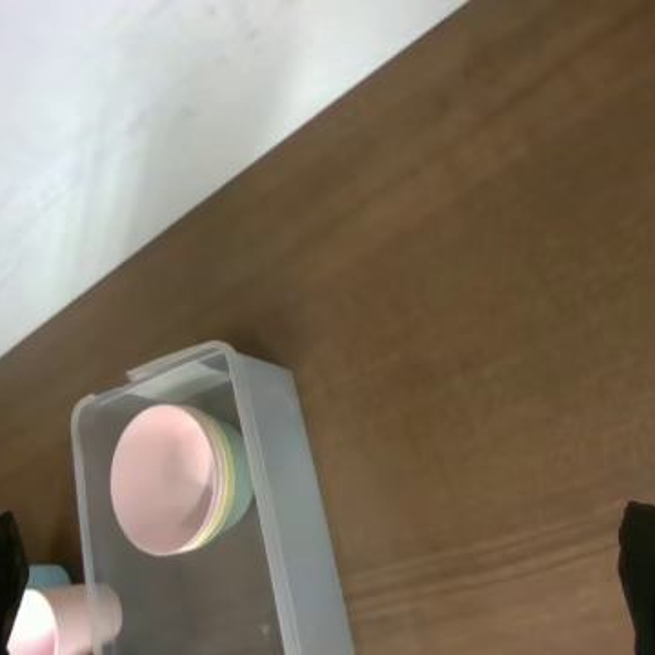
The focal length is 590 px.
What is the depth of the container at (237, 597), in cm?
50.3
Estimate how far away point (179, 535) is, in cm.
47.7
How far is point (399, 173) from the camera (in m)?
0.492
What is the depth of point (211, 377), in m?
0.499
